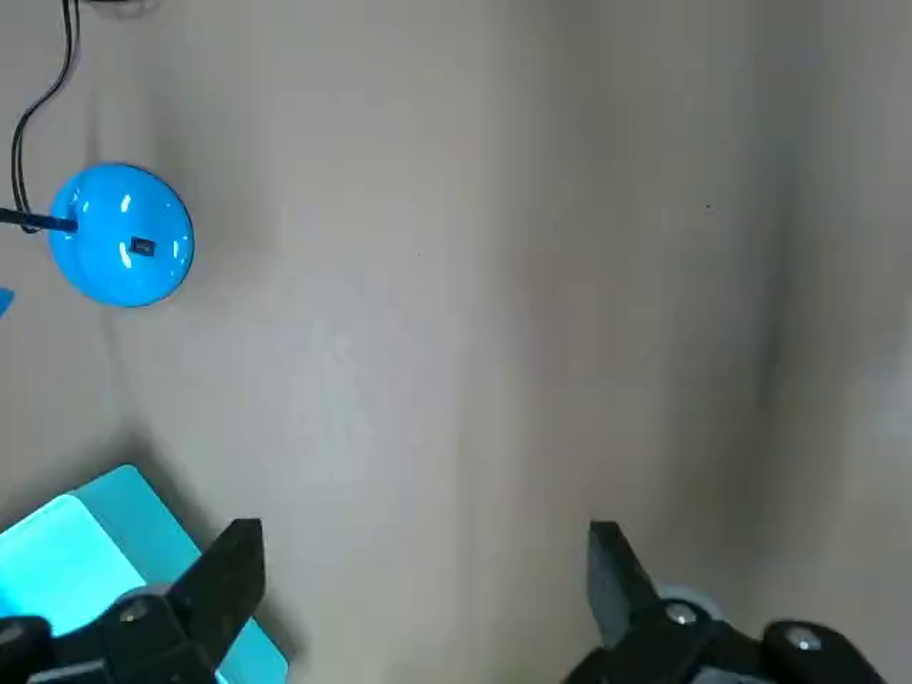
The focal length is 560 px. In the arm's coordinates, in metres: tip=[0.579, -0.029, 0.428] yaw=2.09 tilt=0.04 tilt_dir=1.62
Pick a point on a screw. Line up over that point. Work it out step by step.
Screw: pixel (802, 637)
Going straight down, the gripper lands at: (441, 338)
Gap right in the picture ~ 0.063 m
Gap up in the picture ~ 0.014 m (measured parallel to the ground, though from here the point appears below the landing spot)
Picture right, in the arm's axes = (cos(yaw), sin(yaw)) = (cos(2.09), sin(2.09)) = (-0.496, 0.868)
Picture up, in the arm's axes = (-sin(yaw), cos(yaw)) = (-0.868, -0.496)
Move = gap right * picture right + gap up * picture up = 0.063 * (-0.496, 0.868) + 0.014 * (-0.868, -0.496) = (-0.043, 0.048) m
New position = tip + move = (0.579, -0.029) + (-0.043, 0.048) = (0.536, 0.019) m
Length of the move = sqrt((-0.043)**2 + 0.048**2) = 0.064 m
Lined up already (within 0.02 m)? 0.064 >= 0.02, so no
